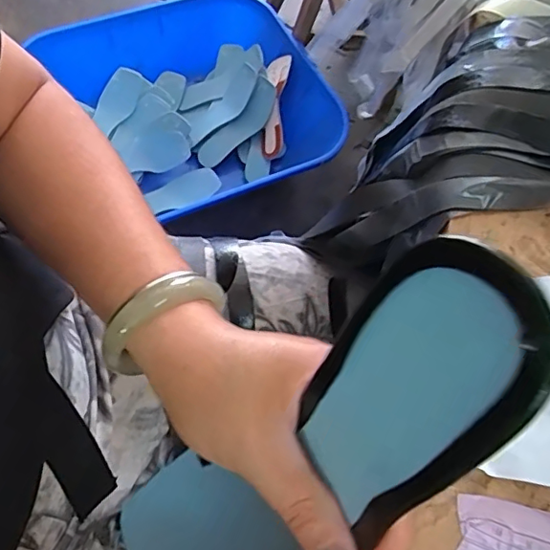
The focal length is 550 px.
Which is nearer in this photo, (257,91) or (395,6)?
(395,6)

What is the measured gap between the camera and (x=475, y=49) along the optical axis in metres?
0.458

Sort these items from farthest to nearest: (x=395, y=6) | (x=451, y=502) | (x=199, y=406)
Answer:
1. (x=395, y=6)
2. (x=451, y=502)
3. (x=199, y=406)

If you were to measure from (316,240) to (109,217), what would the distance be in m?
0.290

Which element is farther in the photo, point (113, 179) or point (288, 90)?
point (288, 90)

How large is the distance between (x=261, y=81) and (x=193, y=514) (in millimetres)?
1063

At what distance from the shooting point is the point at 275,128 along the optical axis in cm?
119.0

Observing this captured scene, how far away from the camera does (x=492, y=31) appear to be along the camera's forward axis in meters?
0.462

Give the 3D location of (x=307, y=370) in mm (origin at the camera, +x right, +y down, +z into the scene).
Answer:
(12, 38, 224)

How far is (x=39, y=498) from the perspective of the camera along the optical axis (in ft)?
1.054

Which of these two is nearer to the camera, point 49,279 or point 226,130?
point 49,279

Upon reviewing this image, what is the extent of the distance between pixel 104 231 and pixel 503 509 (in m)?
0.263

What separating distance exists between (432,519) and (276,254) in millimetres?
292

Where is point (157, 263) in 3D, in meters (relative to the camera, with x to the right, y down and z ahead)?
(-0.062, -0.006, 0.281)

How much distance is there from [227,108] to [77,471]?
1.016 metres

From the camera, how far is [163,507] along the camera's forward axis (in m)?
0.286

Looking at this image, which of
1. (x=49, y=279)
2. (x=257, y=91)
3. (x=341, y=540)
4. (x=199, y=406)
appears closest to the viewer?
(x=341, y=540)

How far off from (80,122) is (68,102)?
19 millimetres

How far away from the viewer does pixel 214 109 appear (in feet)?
4.021

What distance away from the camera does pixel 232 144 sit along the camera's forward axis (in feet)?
3.930

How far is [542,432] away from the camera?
0.325 m

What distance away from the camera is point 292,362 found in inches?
8.97

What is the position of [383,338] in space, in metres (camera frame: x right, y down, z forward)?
(0.036, 0.021, 0.190)
